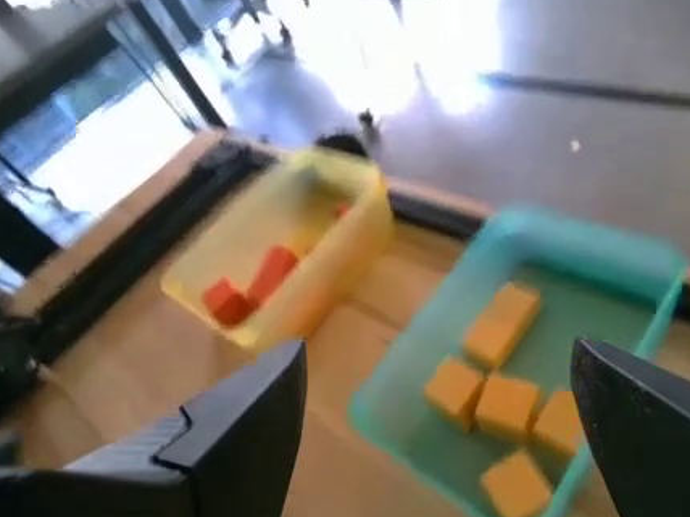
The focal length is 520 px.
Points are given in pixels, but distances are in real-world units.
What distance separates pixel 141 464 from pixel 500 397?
0.284 m

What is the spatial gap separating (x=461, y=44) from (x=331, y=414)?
243.8cm

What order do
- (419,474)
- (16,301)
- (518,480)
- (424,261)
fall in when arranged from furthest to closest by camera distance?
(16,301), (424,261), (419,474), (518,480)

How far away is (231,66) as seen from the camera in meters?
3.248

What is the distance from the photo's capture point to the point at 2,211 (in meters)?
0.863

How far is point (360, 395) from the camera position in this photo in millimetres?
310

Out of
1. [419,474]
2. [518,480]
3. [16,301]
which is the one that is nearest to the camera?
[518,480]

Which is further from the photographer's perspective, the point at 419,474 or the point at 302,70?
the point at 302,70

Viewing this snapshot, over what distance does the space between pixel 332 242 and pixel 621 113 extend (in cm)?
169.9

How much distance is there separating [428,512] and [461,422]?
2.29 inches

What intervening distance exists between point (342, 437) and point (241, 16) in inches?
141.11

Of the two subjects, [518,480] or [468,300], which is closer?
[518,480]

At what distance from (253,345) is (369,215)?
0.143m

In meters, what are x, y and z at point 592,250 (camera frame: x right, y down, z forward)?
(0.162, -0.005, 0.329)

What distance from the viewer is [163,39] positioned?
2.364m

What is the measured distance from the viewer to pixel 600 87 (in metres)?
1.864

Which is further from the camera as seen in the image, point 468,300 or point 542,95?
point 542,95

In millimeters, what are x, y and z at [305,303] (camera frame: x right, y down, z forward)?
(-30, 37, 426)

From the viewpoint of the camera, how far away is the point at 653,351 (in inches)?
12.04

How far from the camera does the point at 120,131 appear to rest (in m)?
3.160

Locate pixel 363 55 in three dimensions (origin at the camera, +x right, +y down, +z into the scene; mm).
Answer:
(104, -1067, 2778)

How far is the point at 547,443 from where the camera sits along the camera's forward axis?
0.287 metres

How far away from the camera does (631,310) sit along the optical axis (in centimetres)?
33.7
